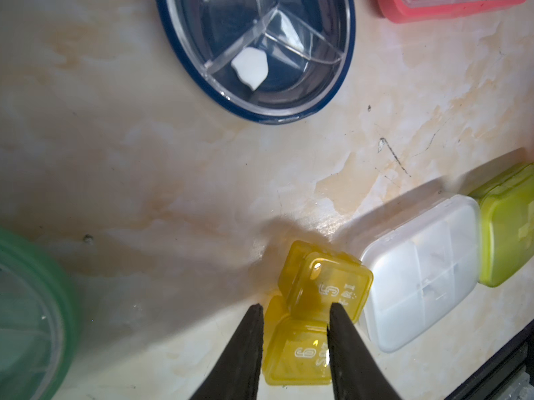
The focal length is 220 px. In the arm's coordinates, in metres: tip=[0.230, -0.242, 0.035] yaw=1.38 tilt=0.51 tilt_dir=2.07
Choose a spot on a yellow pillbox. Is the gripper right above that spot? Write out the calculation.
Yellow pillbox: at (296, 357)
Where the gripper would land: (289, 316)
Offset right in the picture ≈ 0.002 m
Offset up in the picture ≈ -0.017 m
Picture right, in the arm's axes = (cos(yaw), sin(yaw)) = (cos(1.38), sin(1.38)) = (0.190, 0.982)
Picture up, in the arm's axes = (-sin(yaw), cos(yaw)) = (-0.982, 0.190)
Move = offset right × picture right + offset up × picture up = 0.002 × (0.190, 0.982) + (-0.017) × (-0.982, 0.190) = (0.017, -0.001) m
Target = tip + move = (0.230, -0.242) + (0.017, -0.001) = (0.247, -0.243) m
Distance to move = √(0.017² + (-0.001)²) = 0.017 m
Lined up (within 0.02 m)? 0.017 < 0.02, so yes
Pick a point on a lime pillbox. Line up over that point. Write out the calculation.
Lime pillbox: at (515, 222)
Where the gripper would land: (289, 316)
Offset right in the picture ≈ 0.177 m
Offset up in the picture ≈ 0.020 m
Picture right, in the arm's axes = (cos(yaw), sin(yaw)) = (cos(1.38), sin(1.38)) = (0.190, 0.982)
Picture up, in the arm's axes = (-sin(yaw), cos(yaw)) = (-0.982, 0.190)
Move = offset right × picture right + offset up × picture up = 0.177 × (0.190, 0.982) + 0.020 × (-0.982, 0.190) = (0.014, 0.178) m
Target = tip + move = (0.230, -0.242) + (0.014, 0.178) = (0.244, -0.064) m
Distance to move = √(0.014² + 0.178²) = 0.179 m
Lined up already (within 0.02 m)? 0.179 ≥ 0.02, so no
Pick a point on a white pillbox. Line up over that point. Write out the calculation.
White pillbox: at (418, 274)
Where the gripper would land: (289, 316)
Offset right in the picture ≈ 0.081 m
Offset up in the picture ≈ 0.001 m
Picture right, in the arm's axes = (cos(yaw), sin(yaw)) = (cos(1.38), sin(1.38)) = (0.190, 0.982)
Picture up, in the arm's axes = (-sin(yaw), cos(yaw)) = (-0.982, 0.190)
Move = offset right × picture right + offset up × picture up = 0.081 × (0.190, 0.982) + 0.001 × (-0.982, 0.190) = (0.014, 0.080) m
Target = tip + move = (0.230, -0.242) + (0.014, 0.080) = (0.244, -0.162) m
Distance to move = √(0.014² + 0.080²) = 0.081 m
Lined up already (within 0.02 m)? 0.081 ≥ 0.02, so no
